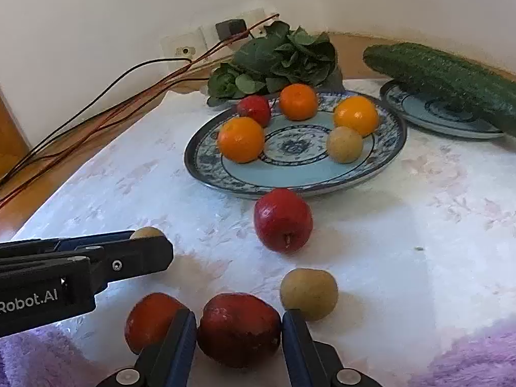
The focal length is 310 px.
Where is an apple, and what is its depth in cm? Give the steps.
Position in the image: (284, 221)
Edges: (283, 188), (283, 252)
Span in pixels = 252 - 188 = 64 px
Actual span ~ 3.3 cm
Distance = focal length * actual span / span in pixels = 310 * 3.3 / 64 = 16.0 cm
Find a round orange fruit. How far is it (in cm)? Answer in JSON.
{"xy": [297, 99], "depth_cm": 25.1}
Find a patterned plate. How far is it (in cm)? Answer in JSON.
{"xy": [422, 111], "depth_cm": 24.0}
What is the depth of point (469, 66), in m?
0.203
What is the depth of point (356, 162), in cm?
20.1
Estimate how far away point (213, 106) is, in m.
0.330
